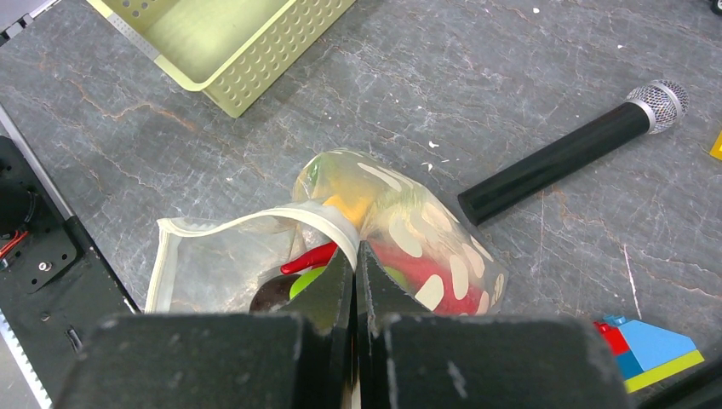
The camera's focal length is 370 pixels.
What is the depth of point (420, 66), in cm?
41.7
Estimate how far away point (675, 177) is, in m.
0.361
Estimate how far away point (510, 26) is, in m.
0.417
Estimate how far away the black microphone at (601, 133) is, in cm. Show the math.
Real size ≈ 22.5 cm
Edge pixels: (461, 206), (684, 91)
Apparent size = √((684 - 461)² + (206 - 91)²) = 251 px
Distance from the camera = focal length · real size / apparent size = 370 · 22.5 / 251 = 33.2 cm
